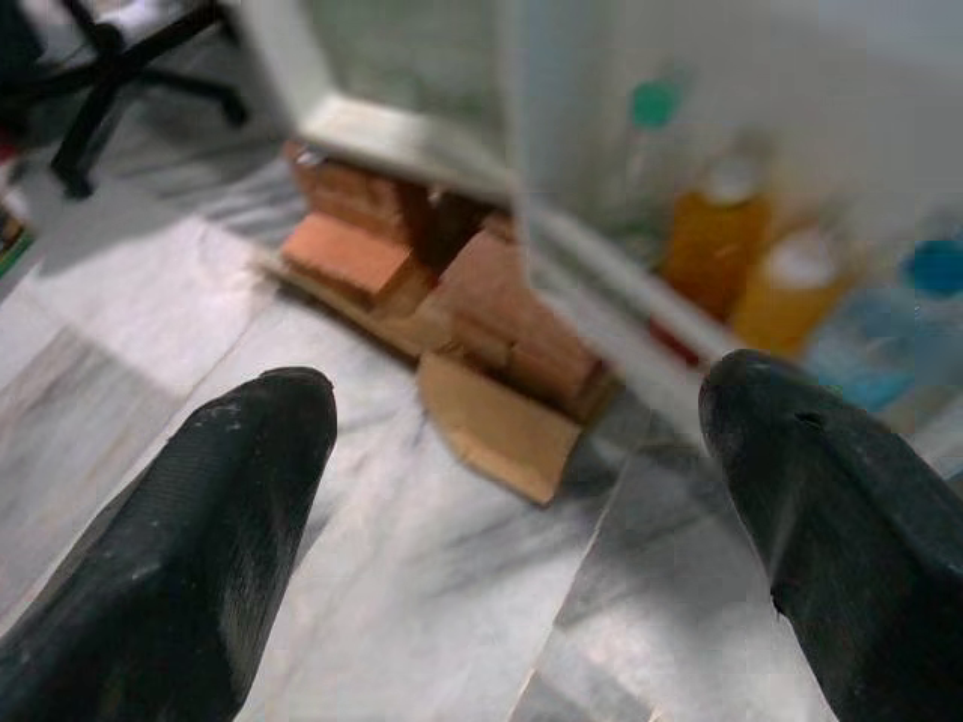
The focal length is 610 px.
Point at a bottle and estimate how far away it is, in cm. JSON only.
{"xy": [724, 214], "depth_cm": 37.2}
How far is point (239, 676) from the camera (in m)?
0.068
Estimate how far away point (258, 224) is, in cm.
104.3
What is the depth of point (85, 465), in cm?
87.2
